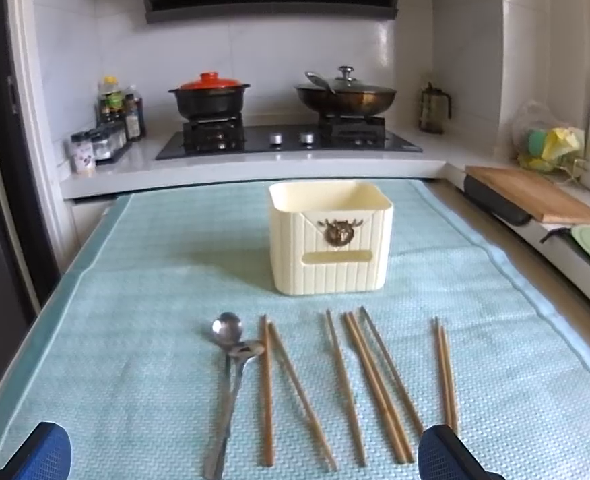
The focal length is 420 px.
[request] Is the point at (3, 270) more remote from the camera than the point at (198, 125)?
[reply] No.
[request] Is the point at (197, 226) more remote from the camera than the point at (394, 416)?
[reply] Yes.
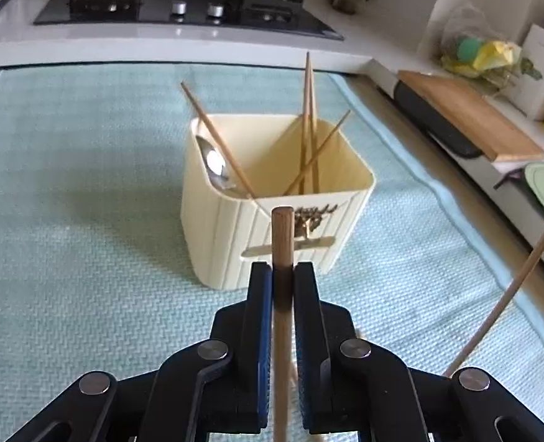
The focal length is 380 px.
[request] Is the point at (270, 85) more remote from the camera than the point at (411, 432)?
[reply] Yes.
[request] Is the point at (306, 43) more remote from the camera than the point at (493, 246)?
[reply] Yes.
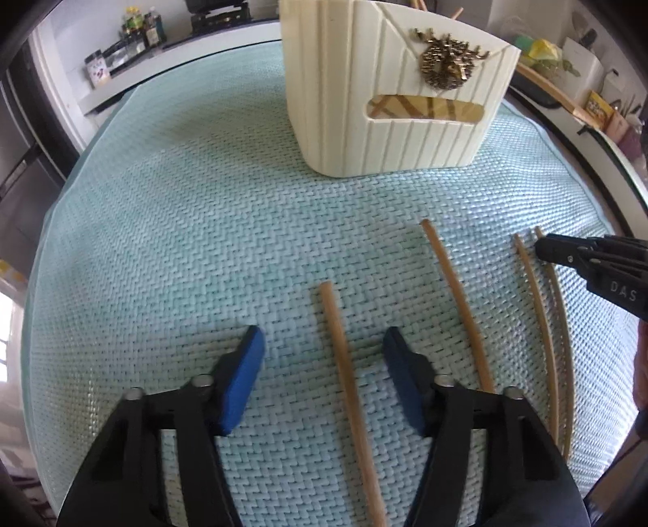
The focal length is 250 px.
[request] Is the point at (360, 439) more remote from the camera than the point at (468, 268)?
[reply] No.
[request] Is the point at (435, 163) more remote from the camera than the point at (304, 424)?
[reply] Yes.
